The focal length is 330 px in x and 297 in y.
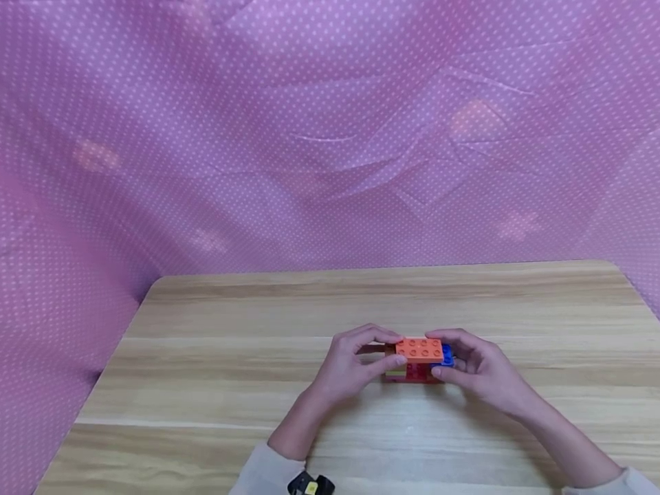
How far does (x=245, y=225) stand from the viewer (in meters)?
0.655

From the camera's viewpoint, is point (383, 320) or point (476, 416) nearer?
point (476, 416)

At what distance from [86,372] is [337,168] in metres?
0.609

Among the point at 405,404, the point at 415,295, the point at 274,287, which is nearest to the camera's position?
the point at 405,404

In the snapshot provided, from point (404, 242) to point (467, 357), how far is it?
278mm

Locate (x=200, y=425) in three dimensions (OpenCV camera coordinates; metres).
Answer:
(-0.217, 0.331, 0.553)

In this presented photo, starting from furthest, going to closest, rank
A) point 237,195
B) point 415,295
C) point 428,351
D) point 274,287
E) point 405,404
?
point 274,287 → point 415,295 → point 237,195 → point 405,404 → point 428,351

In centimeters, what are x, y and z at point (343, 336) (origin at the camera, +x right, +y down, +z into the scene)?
(1.9, 14.0, 46.9)

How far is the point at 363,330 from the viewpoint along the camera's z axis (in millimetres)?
466

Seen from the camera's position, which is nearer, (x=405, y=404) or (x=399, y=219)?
(x=405, y=404)

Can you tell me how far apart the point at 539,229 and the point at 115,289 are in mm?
858

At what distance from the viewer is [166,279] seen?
806mm

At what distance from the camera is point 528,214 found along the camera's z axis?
604 millimetres

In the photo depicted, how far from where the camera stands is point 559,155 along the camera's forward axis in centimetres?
51.2

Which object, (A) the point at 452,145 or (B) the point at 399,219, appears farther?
(B) the point at 399,219

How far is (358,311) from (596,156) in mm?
489

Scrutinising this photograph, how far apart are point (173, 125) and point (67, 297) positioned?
0.364 m

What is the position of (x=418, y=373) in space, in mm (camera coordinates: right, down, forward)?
(145, 228, 539)

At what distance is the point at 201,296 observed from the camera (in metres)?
0.747

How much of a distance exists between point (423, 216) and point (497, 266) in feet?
0.733

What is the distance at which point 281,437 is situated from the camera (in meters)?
0.432

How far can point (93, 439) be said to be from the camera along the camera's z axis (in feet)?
1.839

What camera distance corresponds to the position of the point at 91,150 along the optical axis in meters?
0.532
